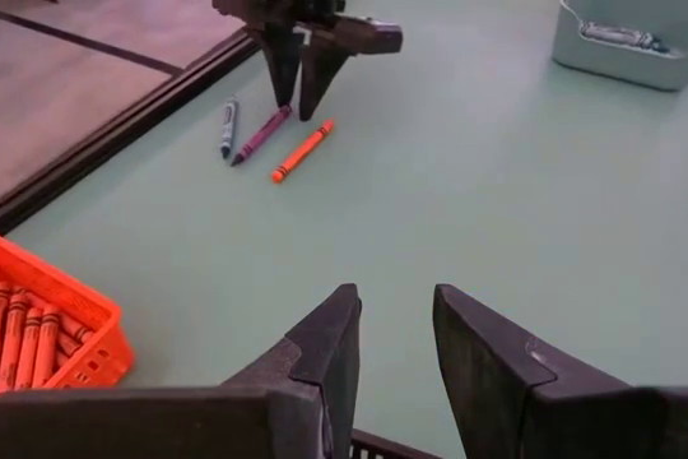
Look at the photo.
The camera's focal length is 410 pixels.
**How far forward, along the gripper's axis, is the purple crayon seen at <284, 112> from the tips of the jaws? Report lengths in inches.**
11.8

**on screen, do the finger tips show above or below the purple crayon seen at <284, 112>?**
Below

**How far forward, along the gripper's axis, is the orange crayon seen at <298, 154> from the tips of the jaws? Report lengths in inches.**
9.7

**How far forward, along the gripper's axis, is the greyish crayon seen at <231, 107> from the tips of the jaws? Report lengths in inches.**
12.0

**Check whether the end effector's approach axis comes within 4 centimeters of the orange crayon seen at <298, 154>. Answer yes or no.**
No

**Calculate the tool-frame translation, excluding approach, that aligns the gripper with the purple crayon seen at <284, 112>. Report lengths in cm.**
7.9 left, 3.0 up

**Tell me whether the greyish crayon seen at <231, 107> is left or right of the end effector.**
left

